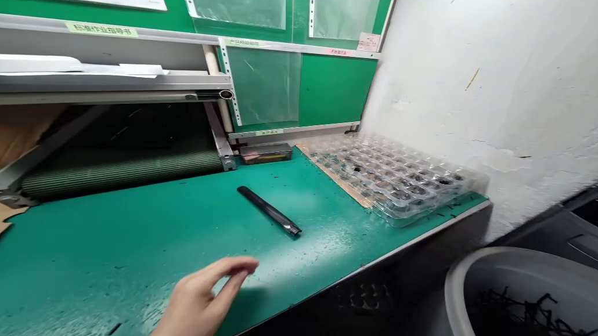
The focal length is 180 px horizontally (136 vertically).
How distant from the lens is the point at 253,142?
2.379ft

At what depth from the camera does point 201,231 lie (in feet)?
1.364

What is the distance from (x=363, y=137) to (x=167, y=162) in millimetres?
724

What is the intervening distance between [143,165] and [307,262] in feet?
1.775

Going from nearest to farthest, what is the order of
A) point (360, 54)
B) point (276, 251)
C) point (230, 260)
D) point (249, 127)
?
point (230, 260) → point (276, 251) → point (360, 54) → point (249, 127)

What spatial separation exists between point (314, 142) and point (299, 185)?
25.9 cm

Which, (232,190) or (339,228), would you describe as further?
(232,190)

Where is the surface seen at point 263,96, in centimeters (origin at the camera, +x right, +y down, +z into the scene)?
(-11.4, -30.5, 58.8)

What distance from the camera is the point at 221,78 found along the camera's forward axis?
0.416m

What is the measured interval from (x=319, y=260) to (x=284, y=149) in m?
0.481

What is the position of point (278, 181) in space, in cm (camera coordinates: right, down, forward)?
(-6.4, 5.6, 59.1)

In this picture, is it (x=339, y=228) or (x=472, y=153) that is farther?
(x=472, y=153)

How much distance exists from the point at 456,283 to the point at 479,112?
2.071ft

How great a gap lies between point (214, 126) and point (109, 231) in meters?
0.511

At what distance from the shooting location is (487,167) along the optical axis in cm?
52.5

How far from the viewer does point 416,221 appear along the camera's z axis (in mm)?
452

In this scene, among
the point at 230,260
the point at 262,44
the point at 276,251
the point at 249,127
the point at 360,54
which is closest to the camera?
the point at 230,260

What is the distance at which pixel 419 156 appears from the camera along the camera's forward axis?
62.9cm

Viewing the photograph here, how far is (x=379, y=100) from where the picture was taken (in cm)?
77.9

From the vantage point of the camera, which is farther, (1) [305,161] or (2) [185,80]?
(1) [305,161]

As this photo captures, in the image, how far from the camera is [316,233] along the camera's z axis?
1.362 feet

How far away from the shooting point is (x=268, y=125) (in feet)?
3.361

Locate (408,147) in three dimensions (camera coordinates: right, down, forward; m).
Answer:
(0.425, -0.108, 0.702)
